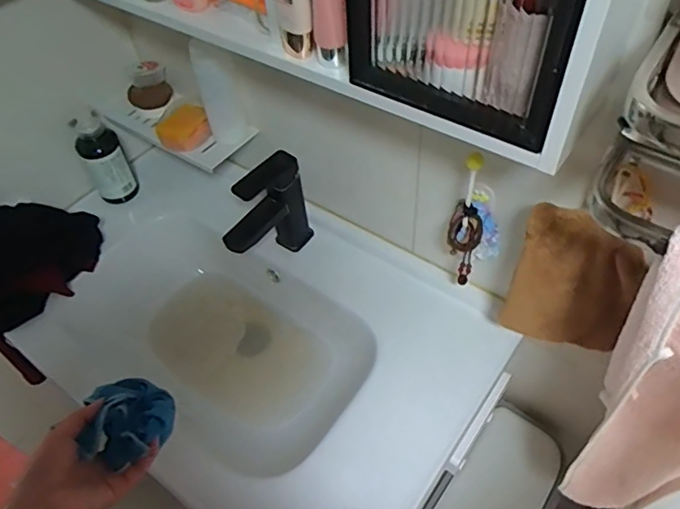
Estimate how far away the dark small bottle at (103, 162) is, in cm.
96.2
